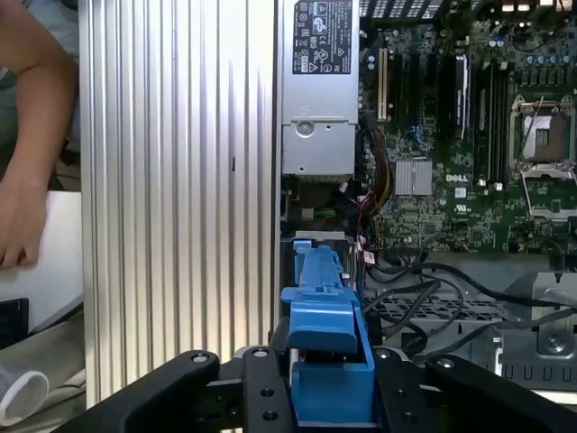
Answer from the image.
Q1. the depth at the spot at [224, 238]? Give it in cm. Round it.
A1. 48

Q2. What is the depth value of the spot at [179, 161]? Give it in cm. Round it.
A2. 47

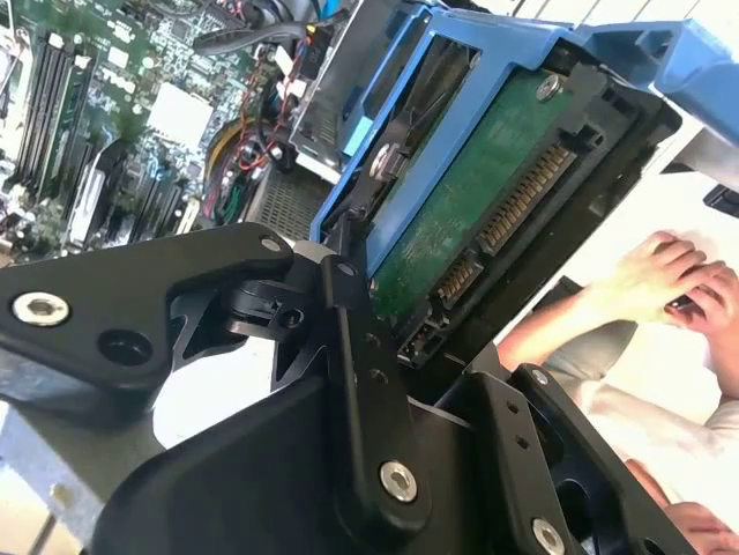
Q3. the depth at the spot at [676, 241]? Give it in cm. Round it.
A3. 61

Q4. What is the depth value of the spot at [524, 145]? Give it in cm. Round it.
A4. 10

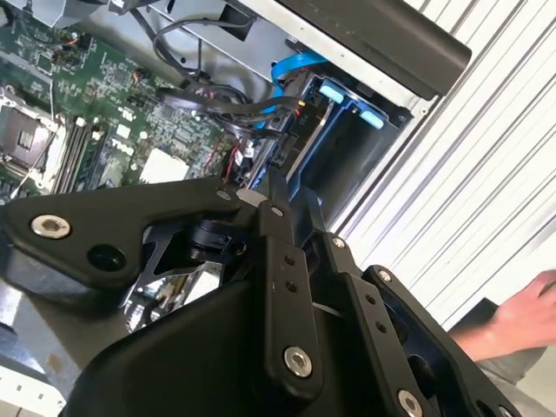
Q5. the depth at the spot at [162, 206]? Give it in cm. Round it.
A5. 9

Q6. What is the depth value of the spot at [407, 61]? Give it in cm. Round it.
A6. 20

